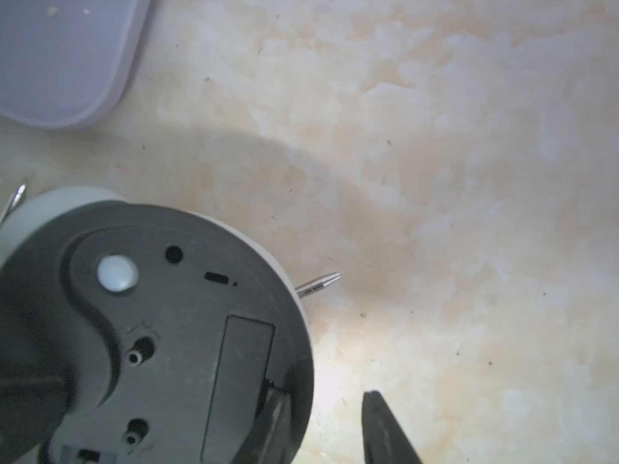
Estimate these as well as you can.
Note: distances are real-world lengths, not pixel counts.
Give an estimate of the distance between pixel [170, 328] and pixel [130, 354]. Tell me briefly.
Straight-line distance, pixel [170, 328] to pixel [130, 354]: 0.6 in.
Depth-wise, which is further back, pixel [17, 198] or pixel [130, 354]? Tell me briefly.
For pixel [17, 198] versus pixel [130, 354], the deeper object is pixel [17, 198].
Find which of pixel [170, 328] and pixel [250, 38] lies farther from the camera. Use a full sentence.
Comparing how far pixel [170, 328] and pixel [250, 38] are from the camera, the farther is pixel [250, 38].
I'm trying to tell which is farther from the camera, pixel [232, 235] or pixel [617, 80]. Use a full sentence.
Measured from the camera, the farther of pixel [232, 235] and pixel [617, 80] is pixel [617, 80].
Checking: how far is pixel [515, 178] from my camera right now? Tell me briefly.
Pixel [515, 178] is at a depth of 5.4 in.
